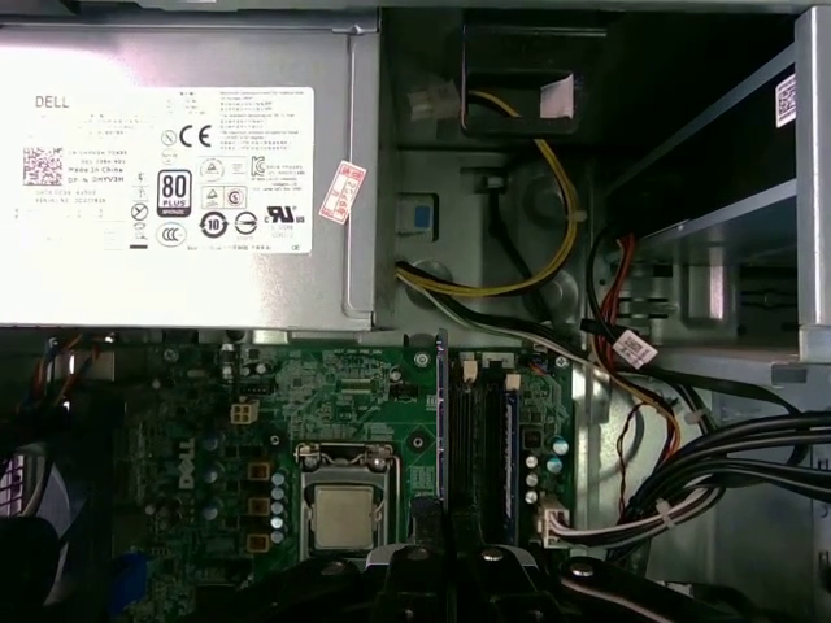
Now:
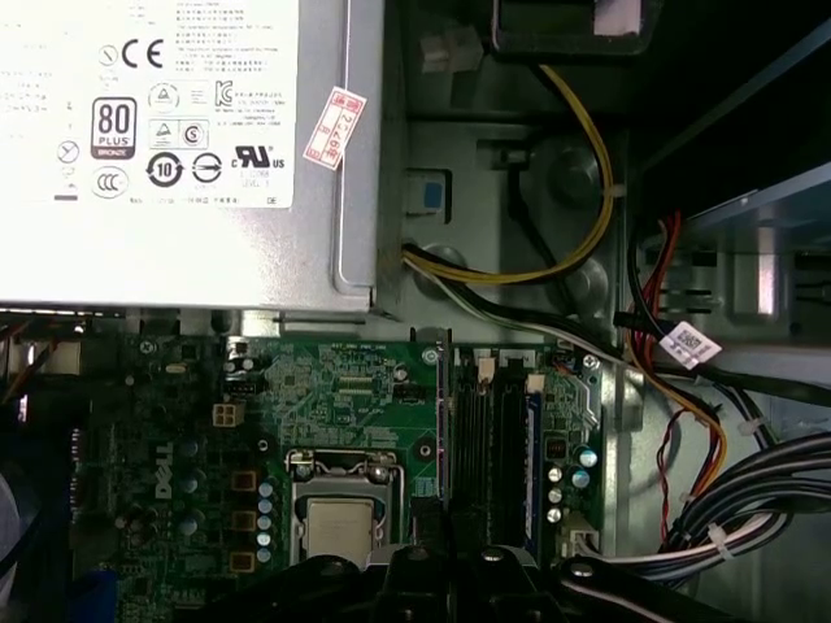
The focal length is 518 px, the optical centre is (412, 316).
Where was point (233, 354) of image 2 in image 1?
[247, 360]
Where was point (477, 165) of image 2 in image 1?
[461, 190]
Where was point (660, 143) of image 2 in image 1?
[622, 168]
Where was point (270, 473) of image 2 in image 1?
[282, 464]
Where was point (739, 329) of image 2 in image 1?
[692, 331]
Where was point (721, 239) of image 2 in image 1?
[676, 253]
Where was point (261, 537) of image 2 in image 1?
[274, 521]
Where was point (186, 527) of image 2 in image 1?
[207, 513]
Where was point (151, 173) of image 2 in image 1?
[203, 227]
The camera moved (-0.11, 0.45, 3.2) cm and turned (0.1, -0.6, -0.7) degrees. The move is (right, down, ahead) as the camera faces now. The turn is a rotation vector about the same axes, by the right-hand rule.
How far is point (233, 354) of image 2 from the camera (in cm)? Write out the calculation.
Match in image 1: (247, 360)
Lens distortion: small
Without the rotation = (247, 360) rotated by (-0.1, 0.6, 0.7) degrees = (252, 359)
Parallax in x = 252 - 233 = 19 px
Pixels from centre = 252 - 412 = -160 px
Depth = (focal length * move right - pixels from centre * move ahead) / parallax = (518 * (-0.11) - (-160) * 3.2) / 19 = (-56.98 - (-512)) / 19 = 455.02 / 19 = 23.9 cm
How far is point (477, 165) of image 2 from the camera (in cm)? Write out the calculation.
Match in image 1: (461, 190)
Lens distortion: small
Without the rotation = (461, 190) rotated by (-0.1, 0.6, 0.7) degrees = (468, 191)
Parallax in y = 191 - 165 = 26 px
Pixels from centre = 191 - 316 = -125 px
Depth = (focal length * move down - pixels from centre * move ahead) / parallax = (518 * 0.45 - (-125) * 3.2) / 26 = (233.1 - (-400)) / 26 = 633.1 / 26 = 24.4 cm
